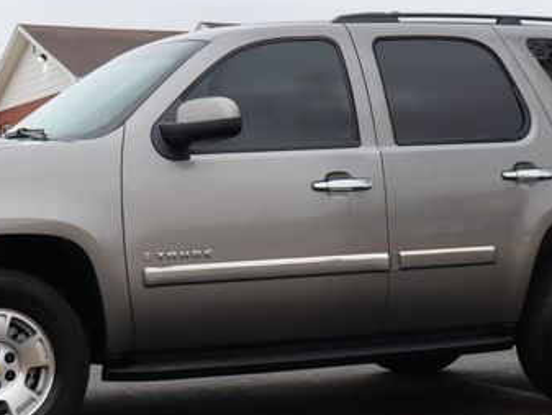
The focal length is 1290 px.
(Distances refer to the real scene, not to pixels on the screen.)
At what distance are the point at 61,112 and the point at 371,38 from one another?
1.62 m

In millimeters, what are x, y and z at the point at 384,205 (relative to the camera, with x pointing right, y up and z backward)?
(512, 8, -6142)

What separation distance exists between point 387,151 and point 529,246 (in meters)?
0.90

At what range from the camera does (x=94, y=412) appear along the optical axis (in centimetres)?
698

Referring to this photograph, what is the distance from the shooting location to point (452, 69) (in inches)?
263

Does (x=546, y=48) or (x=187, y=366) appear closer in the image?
(x=187, y=366)

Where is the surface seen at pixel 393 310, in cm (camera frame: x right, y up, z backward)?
(56, -50, -621)

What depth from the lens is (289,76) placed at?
6268mm

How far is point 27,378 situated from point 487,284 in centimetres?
230

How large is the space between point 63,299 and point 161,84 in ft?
3.69

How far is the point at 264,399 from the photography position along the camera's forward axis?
24.3ft

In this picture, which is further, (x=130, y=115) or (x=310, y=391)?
(x=310, y=391)

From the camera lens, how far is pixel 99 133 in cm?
586

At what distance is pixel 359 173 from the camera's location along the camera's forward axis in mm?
6121

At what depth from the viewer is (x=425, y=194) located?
6.25 metres

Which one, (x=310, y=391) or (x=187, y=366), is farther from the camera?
(x=310, y=391)

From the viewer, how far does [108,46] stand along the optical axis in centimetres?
3647

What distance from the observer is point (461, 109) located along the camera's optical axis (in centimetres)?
659

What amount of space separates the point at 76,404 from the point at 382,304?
1.54 meters

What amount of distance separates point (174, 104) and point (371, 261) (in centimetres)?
118

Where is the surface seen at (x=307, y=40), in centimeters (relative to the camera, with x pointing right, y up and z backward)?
(15, 82, -637)
